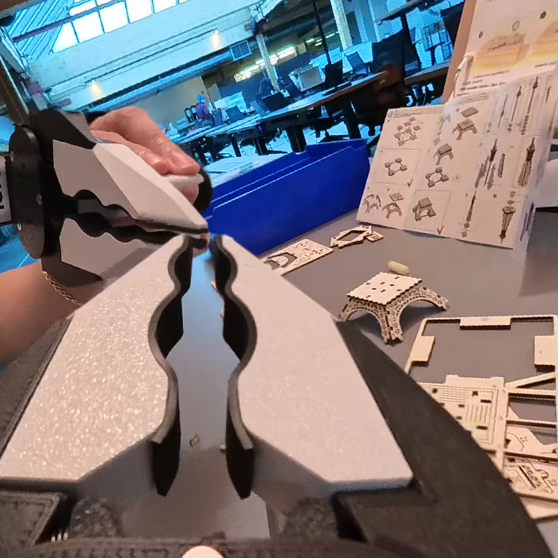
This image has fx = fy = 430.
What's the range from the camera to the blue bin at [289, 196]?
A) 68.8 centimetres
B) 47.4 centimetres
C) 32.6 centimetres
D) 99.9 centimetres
A
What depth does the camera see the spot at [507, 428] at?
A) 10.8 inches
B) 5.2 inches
A
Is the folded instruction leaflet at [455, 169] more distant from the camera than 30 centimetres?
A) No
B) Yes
B
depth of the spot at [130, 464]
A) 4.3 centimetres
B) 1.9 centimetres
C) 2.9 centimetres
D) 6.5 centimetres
D
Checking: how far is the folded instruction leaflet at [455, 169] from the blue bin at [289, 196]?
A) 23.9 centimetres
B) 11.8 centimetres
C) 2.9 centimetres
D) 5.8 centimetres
A
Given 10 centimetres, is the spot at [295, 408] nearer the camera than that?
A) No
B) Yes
B
